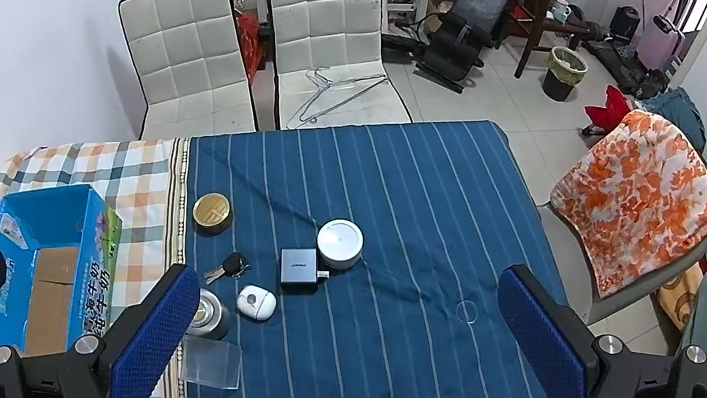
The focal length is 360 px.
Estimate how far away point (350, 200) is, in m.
0.595
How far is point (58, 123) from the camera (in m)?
0.787
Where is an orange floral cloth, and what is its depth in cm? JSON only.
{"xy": [636, 200], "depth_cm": 66.2}
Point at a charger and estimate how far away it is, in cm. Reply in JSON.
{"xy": [298, 268], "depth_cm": 49.6}
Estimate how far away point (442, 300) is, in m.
0.491
